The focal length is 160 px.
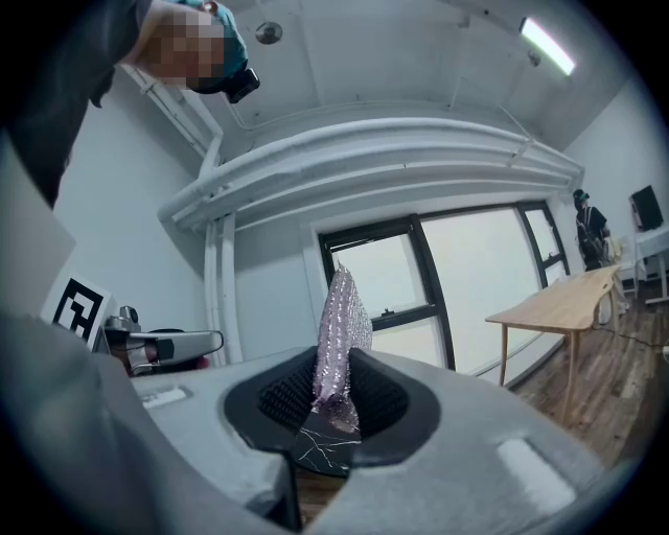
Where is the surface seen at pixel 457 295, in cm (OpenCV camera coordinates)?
(115.8, 26.3, 127.5)

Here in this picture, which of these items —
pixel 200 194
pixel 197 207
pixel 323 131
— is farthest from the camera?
pixel 197 207

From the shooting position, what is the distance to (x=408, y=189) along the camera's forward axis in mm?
1183

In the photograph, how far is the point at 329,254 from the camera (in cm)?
143.3

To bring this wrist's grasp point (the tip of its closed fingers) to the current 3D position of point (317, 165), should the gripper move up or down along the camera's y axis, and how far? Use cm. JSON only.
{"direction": "up", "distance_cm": 71.9}

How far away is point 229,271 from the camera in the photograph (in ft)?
3.269

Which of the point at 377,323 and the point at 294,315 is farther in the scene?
the point at 377,323

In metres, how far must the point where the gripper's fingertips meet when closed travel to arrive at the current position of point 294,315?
1.053

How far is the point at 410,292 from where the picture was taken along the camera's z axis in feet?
4.469

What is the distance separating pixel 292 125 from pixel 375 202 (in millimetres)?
1276

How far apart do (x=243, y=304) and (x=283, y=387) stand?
1.318m

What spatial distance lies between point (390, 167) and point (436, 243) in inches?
33.53

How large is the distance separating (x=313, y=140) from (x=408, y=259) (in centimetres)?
123.4

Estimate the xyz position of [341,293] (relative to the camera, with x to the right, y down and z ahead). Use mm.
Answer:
(4, 20, 123)

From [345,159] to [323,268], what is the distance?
2.806 feet

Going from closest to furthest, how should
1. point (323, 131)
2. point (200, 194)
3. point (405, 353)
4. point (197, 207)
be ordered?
point (323, 131), point (200, 194), point (197, 207), point (405, 353)

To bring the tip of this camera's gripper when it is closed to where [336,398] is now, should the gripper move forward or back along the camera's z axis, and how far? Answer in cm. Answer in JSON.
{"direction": "back", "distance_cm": 2.9}

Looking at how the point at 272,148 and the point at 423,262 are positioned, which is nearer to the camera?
the point at 272,148

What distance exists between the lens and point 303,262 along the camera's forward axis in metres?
1.147

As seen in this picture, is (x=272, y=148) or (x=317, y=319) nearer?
(x=272, y=148)

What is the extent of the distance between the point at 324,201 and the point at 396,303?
1095 mm

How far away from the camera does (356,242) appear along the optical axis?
1.422 metres

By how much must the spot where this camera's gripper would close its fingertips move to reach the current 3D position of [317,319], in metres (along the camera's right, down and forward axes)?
(-0.120, 0.301, 0.940)

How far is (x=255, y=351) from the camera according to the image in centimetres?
105.4

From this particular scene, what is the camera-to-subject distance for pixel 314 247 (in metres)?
1.158

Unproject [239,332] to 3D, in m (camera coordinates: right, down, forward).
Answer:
(-0.768, 0.523, 1.097)

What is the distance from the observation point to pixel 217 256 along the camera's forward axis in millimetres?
1057
